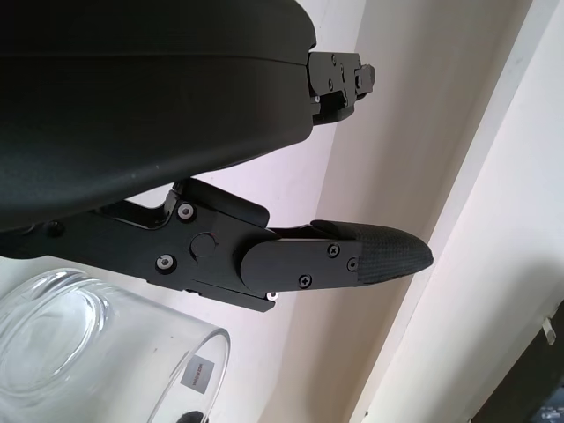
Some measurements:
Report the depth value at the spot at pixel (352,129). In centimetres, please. around 48.6 centimetres
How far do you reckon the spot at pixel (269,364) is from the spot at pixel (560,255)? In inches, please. around 19.0 inches
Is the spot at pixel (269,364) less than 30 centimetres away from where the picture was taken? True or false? false
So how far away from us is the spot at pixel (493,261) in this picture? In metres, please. around 0.465 metres
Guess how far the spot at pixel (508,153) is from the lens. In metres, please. around 0.413 metres
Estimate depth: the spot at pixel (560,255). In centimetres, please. around 43.8 centimetres
